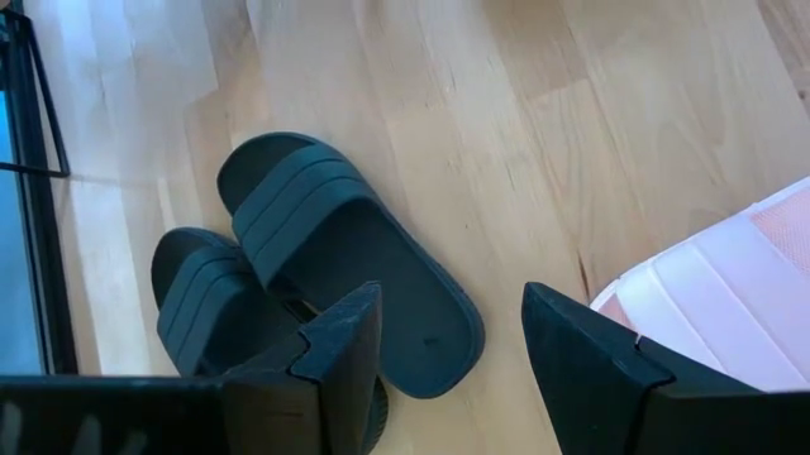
(1) Reading across the image the way English is read, which one comes later, the black slide at (x=322, y=238) or the pink slide at (x=713, y=297)?
A) the black slide B) the pink slide
Solution: B
(2) If the camera photo were rotated 180 degrees, which side of the black slide at (x=322, y=238) would the pink slide at (x=713, y=297) appear on: right or left?
A) left B) right
Solution: A
